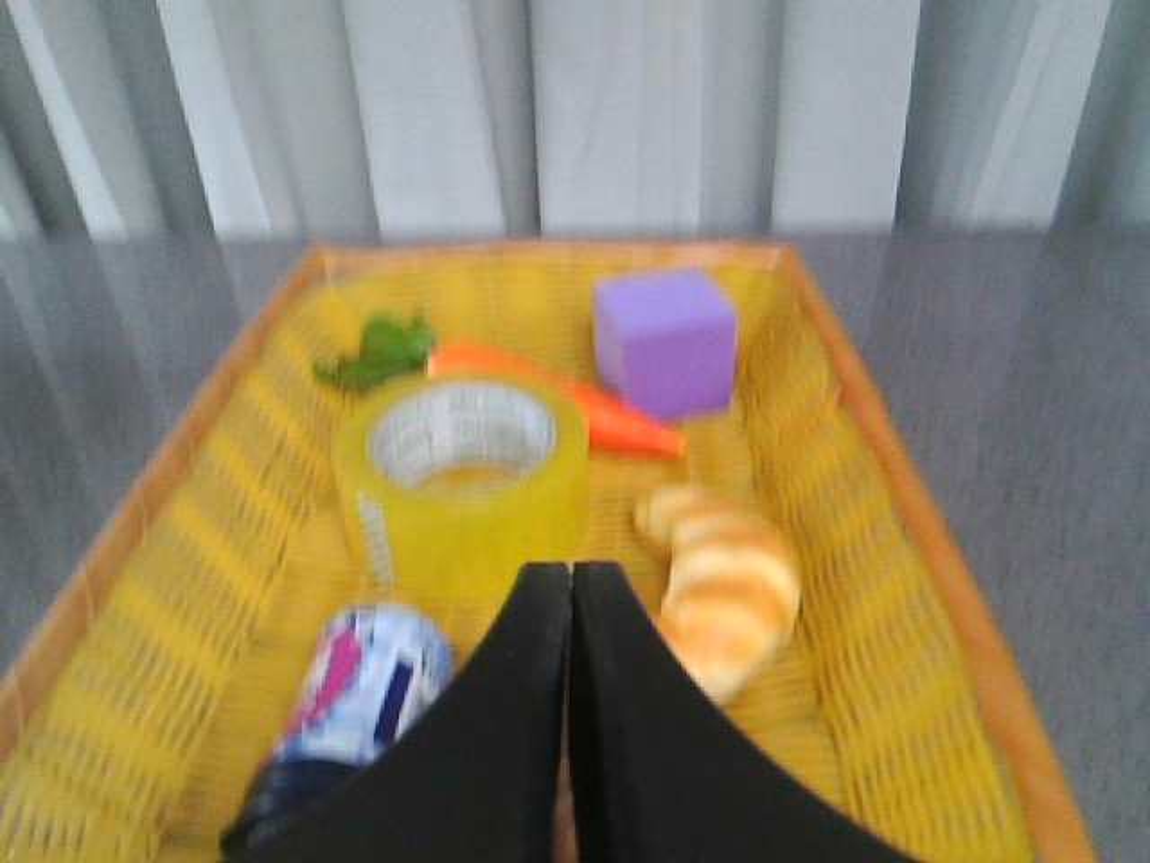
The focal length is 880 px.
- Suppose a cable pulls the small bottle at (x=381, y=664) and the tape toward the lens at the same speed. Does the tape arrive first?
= no
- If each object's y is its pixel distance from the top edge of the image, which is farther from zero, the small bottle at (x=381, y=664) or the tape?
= the small bottle
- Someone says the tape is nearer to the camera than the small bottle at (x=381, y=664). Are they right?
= no
